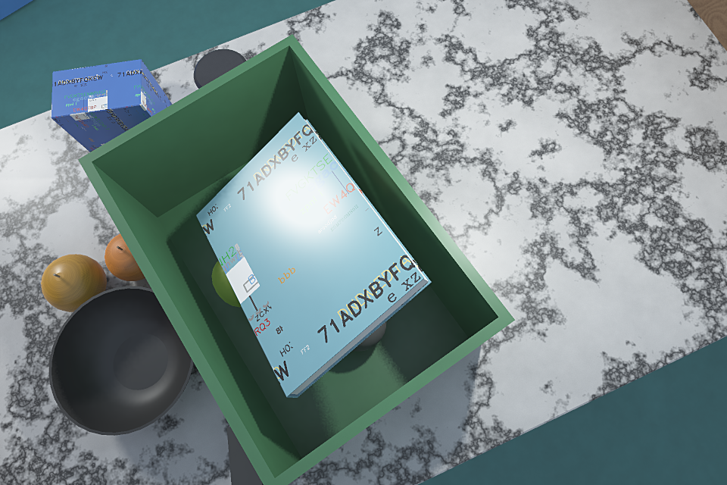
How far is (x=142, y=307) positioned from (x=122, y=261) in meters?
0.062

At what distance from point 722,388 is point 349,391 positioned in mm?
1215

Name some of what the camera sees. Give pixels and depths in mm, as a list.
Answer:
- book (307,255): 510 mm

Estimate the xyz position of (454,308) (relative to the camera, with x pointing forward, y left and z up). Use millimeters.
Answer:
(616, -105, -76)

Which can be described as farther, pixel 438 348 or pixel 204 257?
pixel 204 257

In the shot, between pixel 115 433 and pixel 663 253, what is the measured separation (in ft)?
2.226

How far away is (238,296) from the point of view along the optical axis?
536 mm

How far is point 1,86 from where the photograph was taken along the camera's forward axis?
1725 mm

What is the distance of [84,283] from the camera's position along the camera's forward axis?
24.65 inches

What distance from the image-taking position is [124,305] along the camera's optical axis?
0.646 m

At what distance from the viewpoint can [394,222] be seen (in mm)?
633

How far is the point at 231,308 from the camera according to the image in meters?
0.664

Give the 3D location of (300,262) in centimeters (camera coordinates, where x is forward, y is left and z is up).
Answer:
(51.1, 6.1, -1.9)

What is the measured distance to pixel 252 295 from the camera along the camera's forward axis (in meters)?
0.528

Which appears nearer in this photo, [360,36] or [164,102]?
[164,102]

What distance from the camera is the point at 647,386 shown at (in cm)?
138.2

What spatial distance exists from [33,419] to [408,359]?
0.452 metres

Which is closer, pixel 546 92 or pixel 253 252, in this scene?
pixel 253 252
